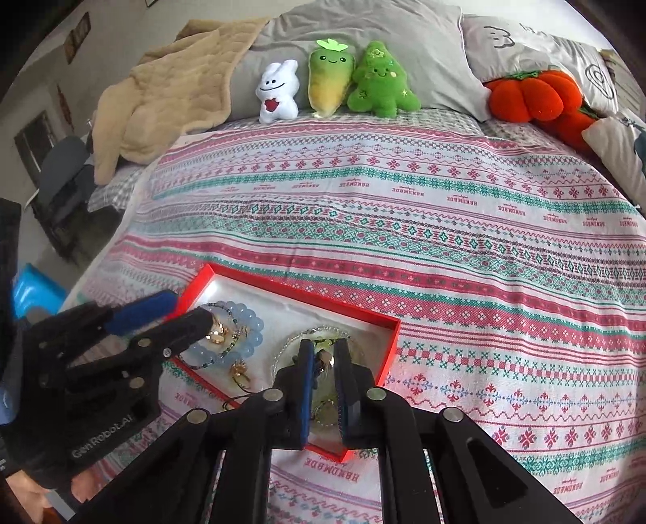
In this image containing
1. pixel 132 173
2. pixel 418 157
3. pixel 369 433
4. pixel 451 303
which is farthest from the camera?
pixel 132 173

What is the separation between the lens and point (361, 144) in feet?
1.089

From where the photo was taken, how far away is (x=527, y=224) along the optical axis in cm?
22.9

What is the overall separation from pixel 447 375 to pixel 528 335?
0.090 m

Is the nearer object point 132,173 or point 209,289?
point 209,289

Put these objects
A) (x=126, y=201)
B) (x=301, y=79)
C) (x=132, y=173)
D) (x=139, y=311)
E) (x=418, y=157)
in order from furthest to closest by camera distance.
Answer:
(x=132, y=173) > (x=126, y=201) > (x=301, y=79) > (x=418, y=157) > (x=139, y=311)

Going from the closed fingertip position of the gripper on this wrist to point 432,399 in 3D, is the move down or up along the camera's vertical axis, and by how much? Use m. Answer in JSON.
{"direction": "down", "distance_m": 0.050}

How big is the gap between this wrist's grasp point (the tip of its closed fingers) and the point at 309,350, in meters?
0.019

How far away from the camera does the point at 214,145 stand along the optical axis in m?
0.444

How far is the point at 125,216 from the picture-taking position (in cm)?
55.6

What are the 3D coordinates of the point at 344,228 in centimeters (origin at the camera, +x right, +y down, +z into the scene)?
(2.1, -5.7, 25.5)

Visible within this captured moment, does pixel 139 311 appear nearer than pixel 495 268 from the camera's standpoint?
Yes

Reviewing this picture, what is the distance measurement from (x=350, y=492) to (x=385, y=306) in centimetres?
15.8

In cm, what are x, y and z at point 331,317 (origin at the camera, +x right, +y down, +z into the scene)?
(0.5, 2.4, 17.4)

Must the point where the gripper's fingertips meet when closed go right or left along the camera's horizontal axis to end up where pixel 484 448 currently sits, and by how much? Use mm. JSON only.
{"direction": "right", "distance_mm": 45}

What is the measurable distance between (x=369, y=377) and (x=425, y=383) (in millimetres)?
101

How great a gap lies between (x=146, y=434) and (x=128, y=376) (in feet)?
0.578

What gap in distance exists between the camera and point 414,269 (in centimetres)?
22.2

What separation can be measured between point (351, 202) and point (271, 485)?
30.8cm

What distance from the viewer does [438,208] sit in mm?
272

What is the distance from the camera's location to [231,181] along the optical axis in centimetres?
38.9

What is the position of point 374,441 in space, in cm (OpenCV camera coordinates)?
(1.6, 5.0, 6.7)

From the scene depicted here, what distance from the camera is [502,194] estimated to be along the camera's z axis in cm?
25.1

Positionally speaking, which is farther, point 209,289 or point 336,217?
point 336,217

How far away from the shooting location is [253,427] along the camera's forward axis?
6.3 cm

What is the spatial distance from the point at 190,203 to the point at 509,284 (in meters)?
0.457

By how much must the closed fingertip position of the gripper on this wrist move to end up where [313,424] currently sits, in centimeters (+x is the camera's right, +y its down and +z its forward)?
(-0.8, 5.0, 0.6)
